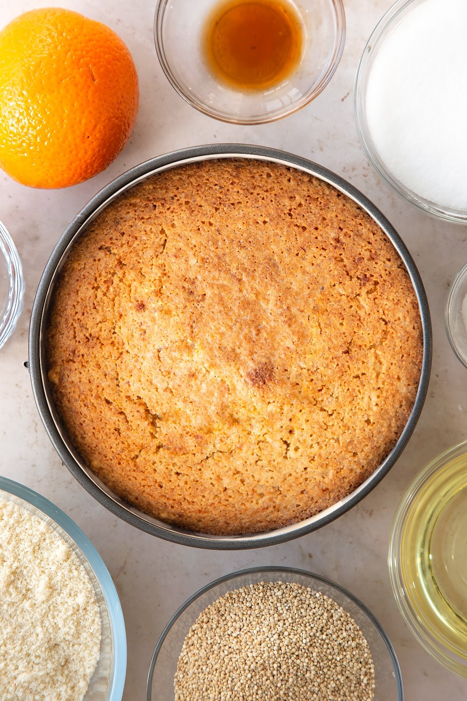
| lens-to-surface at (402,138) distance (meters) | 0.456 |
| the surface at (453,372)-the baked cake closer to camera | baked cake |
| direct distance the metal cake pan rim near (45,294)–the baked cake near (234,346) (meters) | 0.102 |
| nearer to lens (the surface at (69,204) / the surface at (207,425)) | surface at (207,425) |
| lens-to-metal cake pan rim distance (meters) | 0.416 |
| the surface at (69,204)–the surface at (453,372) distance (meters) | 0.253 |
